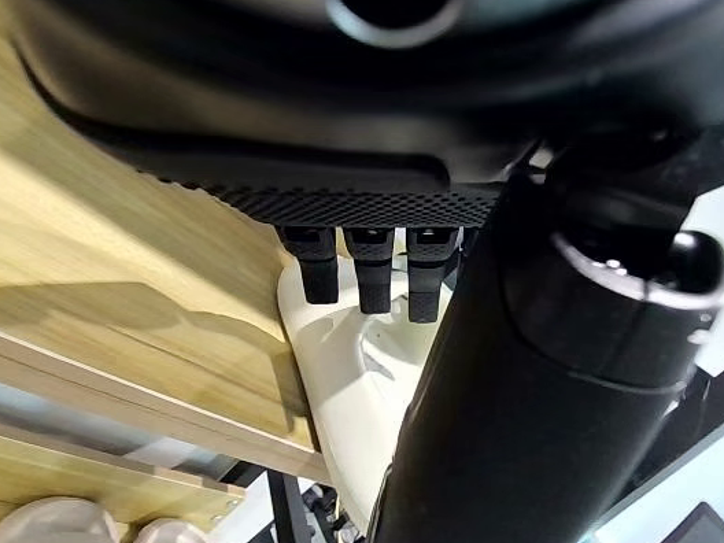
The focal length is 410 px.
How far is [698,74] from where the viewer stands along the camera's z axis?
0.137 ft

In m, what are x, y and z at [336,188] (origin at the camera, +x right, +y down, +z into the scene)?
(-0.004, -0.013, 0.066)

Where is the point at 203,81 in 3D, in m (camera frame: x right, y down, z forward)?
(-0.017, -0.021, 0.050)

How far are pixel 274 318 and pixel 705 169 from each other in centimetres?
21.6

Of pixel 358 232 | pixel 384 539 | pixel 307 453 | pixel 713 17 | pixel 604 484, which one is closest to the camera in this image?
pixel 713 17

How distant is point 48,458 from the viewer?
0.364 metres

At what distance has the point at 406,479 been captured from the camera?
0.075 meters

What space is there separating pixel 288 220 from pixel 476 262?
0.046 meters

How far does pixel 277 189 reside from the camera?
6.9 cm

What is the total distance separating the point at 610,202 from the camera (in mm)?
48

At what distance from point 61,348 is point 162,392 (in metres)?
0.036

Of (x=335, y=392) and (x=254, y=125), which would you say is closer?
(x=254, y=125)

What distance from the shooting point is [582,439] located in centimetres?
5.5

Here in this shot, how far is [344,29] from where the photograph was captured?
0.044 m

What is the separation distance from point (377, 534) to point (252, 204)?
7.8 cm

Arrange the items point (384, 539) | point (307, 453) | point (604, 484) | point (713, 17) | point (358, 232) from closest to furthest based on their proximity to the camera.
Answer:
point (713, 17)
point (604, 484)
point (384, 539)
point (358, 232)
point (307, 453)

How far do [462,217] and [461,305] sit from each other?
1.02 inches

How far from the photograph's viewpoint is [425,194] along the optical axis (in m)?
0.068

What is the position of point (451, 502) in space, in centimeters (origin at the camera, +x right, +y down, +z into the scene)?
(1.6, 4.2, 7.0)

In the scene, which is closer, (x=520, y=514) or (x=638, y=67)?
(x=638, y=67)

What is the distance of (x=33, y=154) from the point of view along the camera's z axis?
164 millimetres

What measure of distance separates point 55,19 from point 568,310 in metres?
0.064

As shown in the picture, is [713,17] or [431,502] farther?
[431,502]
